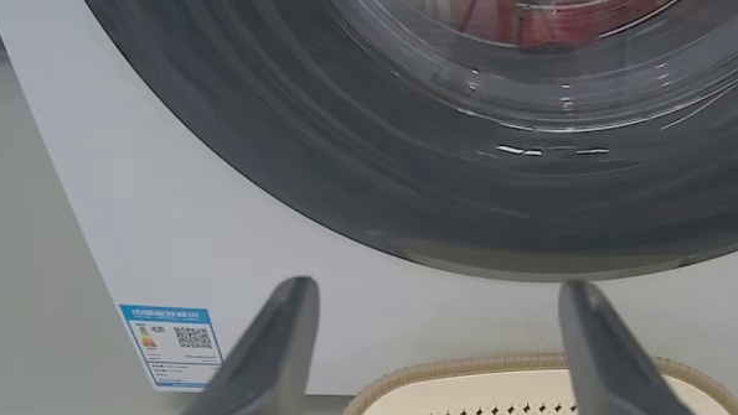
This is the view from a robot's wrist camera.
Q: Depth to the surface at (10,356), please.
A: Close to 588 millimeters.
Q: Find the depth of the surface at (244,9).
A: I'd say 279 millimeters.
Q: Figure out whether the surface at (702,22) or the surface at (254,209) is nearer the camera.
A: The surface at (702,22), it seems.
